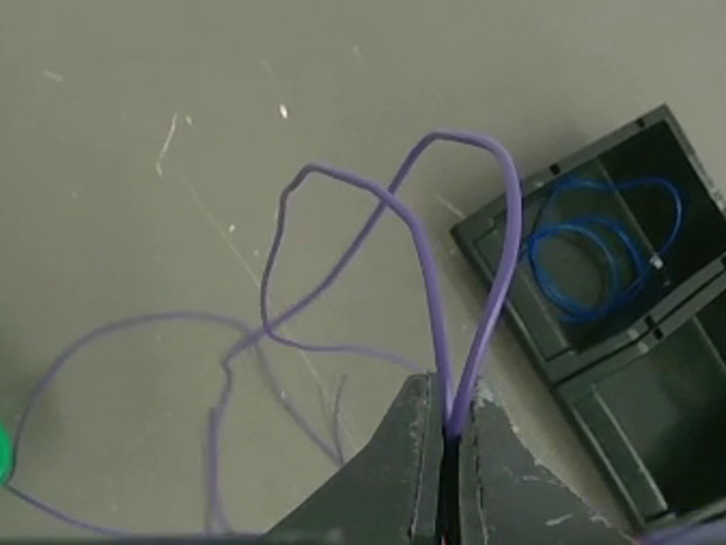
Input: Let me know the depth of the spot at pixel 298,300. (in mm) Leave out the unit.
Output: 517
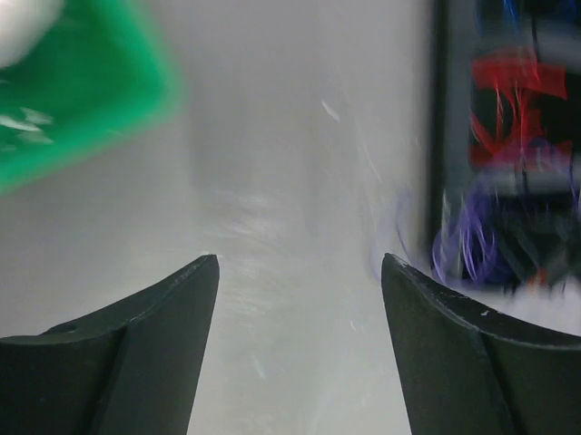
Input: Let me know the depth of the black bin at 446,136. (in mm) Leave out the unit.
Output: 340
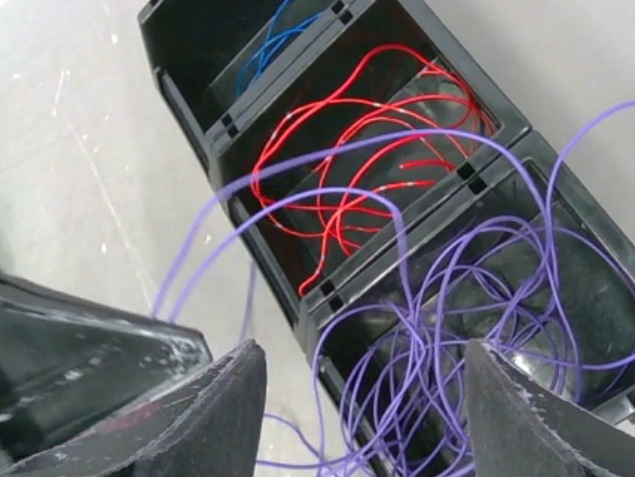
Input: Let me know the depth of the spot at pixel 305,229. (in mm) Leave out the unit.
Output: 397
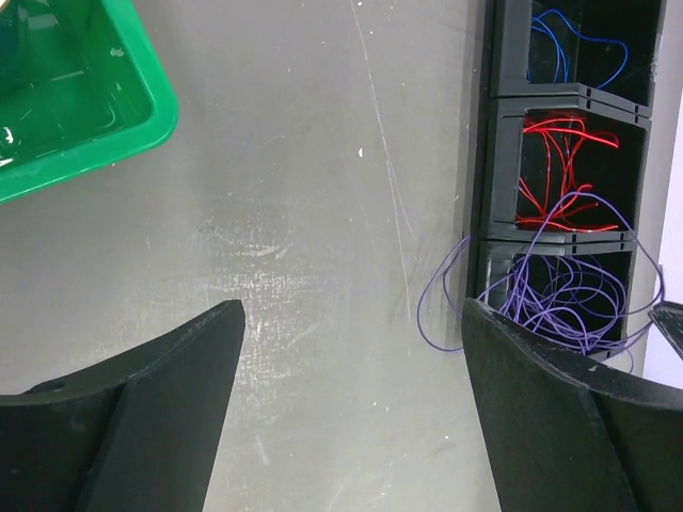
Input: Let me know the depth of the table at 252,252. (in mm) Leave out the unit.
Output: 283
